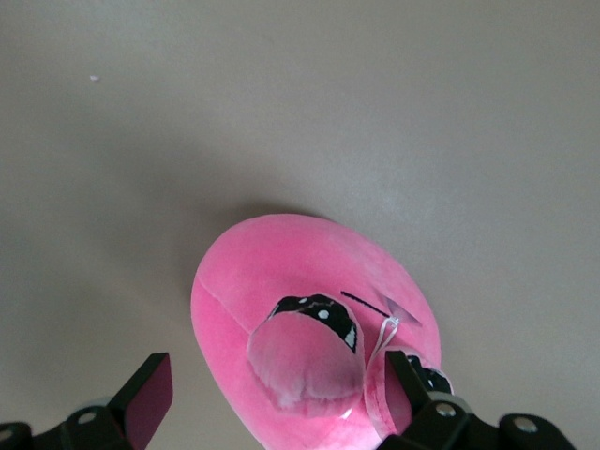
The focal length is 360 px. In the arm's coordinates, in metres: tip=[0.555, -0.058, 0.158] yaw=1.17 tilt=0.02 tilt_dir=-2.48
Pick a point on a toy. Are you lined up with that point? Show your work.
Toy: at (309, 281)
Where the gripper would land: (284, 321)
Offset right in the picture ~ 0.015 m
Offset up in the picture ~ 0.011 m
Picture right, in the arm's axes = (cos(yaw), sin(yaw)) = (cos(1.17), sin(1.17)) = (0.390, 0.921)
Picture up, in the arm's axes = (-sin(yaw), cos(yaw)) = (-0.921, 0.390)
Move = offset right * picture right + offset up * picture up = 0.015 * (0.390, 0.921) + 0.011 * (-0.921, 0.390) = (-0.004, 0.018) m
New position = tip + move = (0.555, -0.058) + (-0.004, 0.018) = (0.551, -0.040) m
Length of the move = sqrt((-0.004)**2 + 0.018**2) = 0.018 m
Lined up (within 0.02 m)? 0.018 < 0.02, so yes
